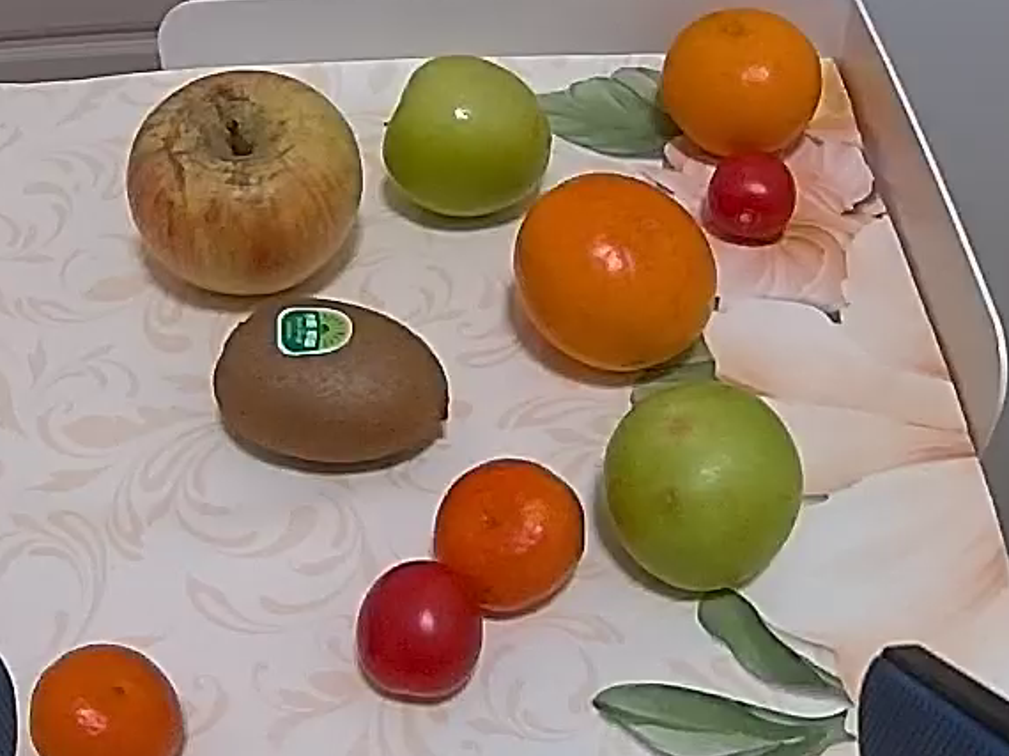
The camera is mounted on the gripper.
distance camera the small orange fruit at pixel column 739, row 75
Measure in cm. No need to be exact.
Around 45 cm.
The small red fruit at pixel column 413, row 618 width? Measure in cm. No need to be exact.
About 3 cm.
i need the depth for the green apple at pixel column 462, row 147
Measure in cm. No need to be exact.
Depth: 42 cm.
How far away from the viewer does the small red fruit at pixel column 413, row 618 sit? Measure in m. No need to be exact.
It's 0.31 m away.
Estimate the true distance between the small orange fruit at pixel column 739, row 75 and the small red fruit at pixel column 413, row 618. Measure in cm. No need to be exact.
Estimated: 24 cm.
